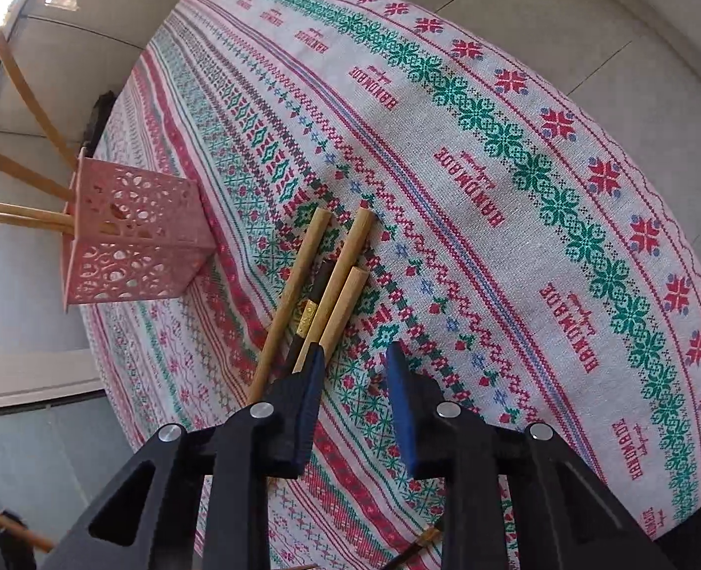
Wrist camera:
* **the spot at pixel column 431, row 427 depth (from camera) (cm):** 8
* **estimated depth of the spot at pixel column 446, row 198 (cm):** 12
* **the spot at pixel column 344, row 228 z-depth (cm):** 14
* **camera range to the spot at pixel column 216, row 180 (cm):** 19
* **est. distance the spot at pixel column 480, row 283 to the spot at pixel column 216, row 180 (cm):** 18
